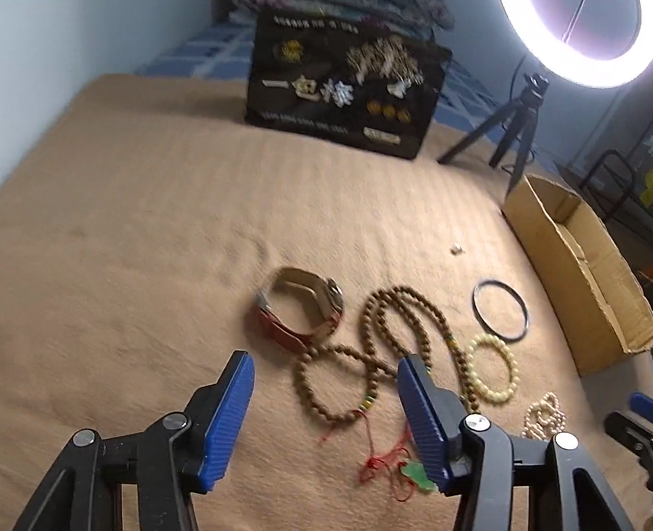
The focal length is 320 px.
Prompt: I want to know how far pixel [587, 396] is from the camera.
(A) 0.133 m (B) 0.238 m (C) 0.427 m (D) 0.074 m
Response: (B)

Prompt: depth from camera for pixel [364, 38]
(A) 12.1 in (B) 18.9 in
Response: (A)

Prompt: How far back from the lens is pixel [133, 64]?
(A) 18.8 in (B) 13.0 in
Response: (A)

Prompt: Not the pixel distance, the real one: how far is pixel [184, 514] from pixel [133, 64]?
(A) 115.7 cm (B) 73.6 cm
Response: (B)

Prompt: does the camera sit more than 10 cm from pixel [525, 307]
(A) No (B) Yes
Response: (B)

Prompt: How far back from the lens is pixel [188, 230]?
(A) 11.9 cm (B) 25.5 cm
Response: (B)

